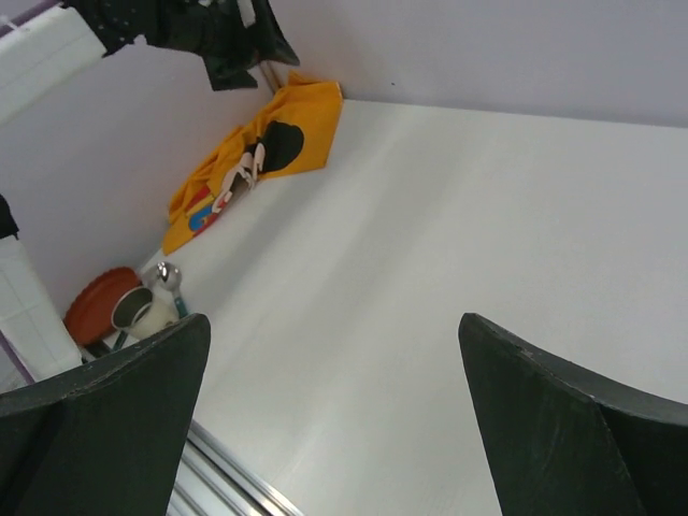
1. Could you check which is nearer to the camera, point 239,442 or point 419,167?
point 239,442
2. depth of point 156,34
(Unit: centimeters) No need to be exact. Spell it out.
forty-eight centimetres
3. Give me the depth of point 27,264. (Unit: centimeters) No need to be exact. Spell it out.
forty-six centimetres
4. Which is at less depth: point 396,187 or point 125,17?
point 125,17
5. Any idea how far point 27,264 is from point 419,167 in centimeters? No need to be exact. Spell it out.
fifty-eight centimetres
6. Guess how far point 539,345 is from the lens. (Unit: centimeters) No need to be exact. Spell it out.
forty-nine centimetres
